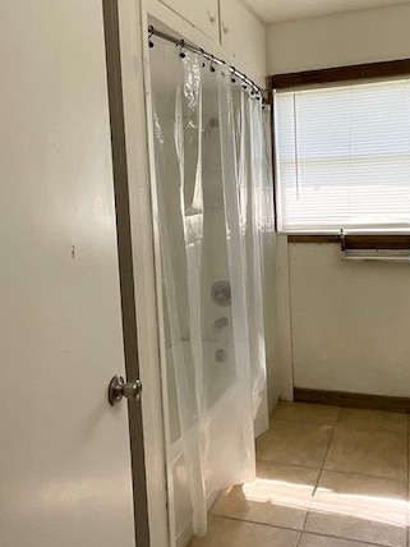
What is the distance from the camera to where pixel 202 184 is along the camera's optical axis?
179 cm

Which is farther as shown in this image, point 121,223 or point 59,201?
point 121,223

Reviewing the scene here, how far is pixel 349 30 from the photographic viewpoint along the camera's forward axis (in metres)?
2.24

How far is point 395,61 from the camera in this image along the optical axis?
2.15 m

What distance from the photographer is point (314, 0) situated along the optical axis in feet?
6.88

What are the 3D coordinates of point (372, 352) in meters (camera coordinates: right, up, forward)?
(1.04, -0.47, 2.56)

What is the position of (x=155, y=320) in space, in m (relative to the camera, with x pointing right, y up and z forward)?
(-0.14, -0.13, 1.42)

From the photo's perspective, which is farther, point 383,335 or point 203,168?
point 383,335

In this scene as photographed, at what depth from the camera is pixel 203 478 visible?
6.04 ft

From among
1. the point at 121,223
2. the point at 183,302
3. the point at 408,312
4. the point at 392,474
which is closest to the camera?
the point at 121,223

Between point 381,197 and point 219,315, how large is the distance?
125cm

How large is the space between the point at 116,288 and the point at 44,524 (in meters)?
0.46

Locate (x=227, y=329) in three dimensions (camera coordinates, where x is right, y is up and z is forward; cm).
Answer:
(13, -23, 199)

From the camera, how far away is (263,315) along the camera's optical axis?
2.41 m

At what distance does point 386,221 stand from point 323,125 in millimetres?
706

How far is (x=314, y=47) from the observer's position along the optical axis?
92.6 inches

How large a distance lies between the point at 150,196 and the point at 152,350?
474mm

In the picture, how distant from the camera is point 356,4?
83.4 inches

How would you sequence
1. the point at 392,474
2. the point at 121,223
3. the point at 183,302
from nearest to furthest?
the point at 121,223 → the point at 183,302 → the point at 392,474

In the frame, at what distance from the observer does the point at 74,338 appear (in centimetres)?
97

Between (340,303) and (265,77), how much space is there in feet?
4.92

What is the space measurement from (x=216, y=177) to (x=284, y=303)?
117cm

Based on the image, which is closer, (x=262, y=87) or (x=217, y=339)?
(x=217, y=339)
